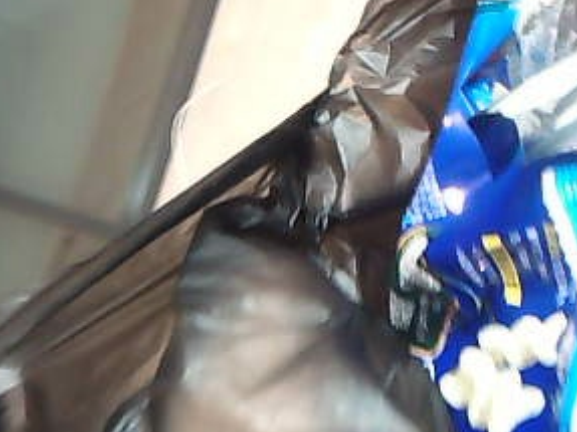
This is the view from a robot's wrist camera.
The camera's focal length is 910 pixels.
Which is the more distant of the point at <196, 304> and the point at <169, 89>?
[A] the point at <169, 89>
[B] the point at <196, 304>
[A]
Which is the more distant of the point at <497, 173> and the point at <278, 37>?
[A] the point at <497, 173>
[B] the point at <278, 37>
[B]
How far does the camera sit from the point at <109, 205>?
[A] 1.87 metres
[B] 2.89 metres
[B]
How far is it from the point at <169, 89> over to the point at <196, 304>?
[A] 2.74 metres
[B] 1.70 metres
[A]
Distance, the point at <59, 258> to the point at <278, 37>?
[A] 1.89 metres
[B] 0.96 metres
[B]
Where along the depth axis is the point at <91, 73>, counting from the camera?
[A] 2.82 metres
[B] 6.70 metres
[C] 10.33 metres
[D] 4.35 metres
[A]
